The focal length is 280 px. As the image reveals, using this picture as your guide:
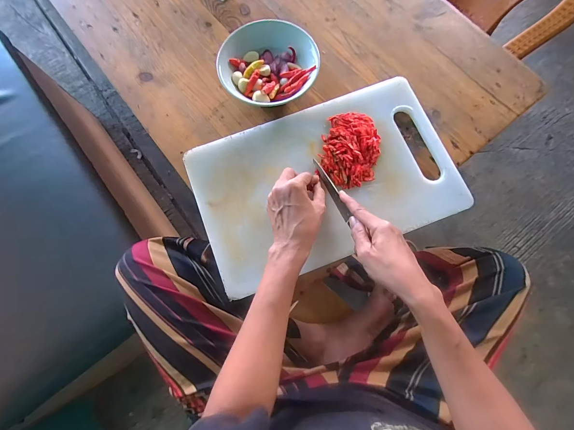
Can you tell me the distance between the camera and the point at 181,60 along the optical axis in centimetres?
49.3

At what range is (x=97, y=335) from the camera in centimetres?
85.3

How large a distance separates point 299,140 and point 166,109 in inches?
9.22

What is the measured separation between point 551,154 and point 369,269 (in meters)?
1.264

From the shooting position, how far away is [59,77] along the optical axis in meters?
1.146

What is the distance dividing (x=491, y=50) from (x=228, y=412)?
2.235 ft

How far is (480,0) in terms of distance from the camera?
0.848m

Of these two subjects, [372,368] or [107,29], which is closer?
[372,368]

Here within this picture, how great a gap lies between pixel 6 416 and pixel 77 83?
116.4 centimetres

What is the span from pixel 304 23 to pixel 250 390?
581 mm

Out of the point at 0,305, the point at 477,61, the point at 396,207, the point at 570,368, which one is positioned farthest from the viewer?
the point at 570,368

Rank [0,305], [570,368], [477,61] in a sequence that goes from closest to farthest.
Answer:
[477,61], [0,305], [570,368]

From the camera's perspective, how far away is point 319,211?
36.8 cm

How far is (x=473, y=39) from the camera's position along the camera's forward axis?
1.619ft

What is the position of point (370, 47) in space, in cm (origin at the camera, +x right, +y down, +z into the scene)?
(15.0, -30.0, 49.4)

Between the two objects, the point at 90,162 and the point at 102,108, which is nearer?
the point at 90,162

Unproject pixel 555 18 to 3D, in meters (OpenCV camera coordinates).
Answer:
(0.642, -0.472, 0.659)

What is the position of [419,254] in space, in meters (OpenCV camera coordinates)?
(0.301, 0.090, 0.627)

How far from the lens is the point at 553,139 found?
3.624 ft

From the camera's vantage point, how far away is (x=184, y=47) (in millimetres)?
497

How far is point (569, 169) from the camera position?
3.547ft

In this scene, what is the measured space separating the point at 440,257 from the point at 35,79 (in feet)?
3.448

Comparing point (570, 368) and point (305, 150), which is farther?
point (570, 368)
